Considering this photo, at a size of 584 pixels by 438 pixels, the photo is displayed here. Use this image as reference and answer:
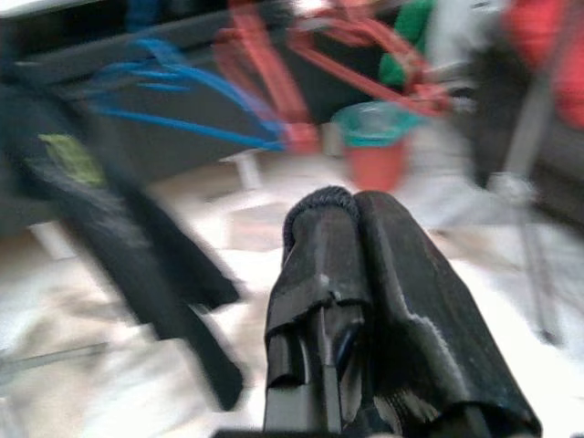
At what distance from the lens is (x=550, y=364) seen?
81.4 centimetres

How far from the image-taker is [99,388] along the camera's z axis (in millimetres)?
910

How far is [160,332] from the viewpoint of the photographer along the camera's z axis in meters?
0.721

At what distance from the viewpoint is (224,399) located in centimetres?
62.0

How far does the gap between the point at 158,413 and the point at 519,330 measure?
86.6 cm

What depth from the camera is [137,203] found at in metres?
0.419

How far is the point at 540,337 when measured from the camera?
0.856m

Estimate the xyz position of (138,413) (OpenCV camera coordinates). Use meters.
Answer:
(-0.360, 0.466, 0.852)

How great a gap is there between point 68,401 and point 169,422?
275mm

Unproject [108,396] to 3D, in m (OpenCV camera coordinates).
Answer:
(-0.450, 0.446, 0.892)

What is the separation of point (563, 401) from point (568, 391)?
0.025m

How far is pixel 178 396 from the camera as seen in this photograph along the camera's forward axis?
0.869 m

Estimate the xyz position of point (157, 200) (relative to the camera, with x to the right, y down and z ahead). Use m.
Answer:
(-0.156, -0.014, 0.424)

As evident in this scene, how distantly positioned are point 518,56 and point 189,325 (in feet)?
3.238

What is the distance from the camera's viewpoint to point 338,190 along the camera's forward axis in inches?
3.47

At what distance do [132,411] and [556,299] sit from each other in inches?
41.60

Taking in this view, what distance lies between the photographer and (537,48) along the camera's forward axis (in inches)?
33.66
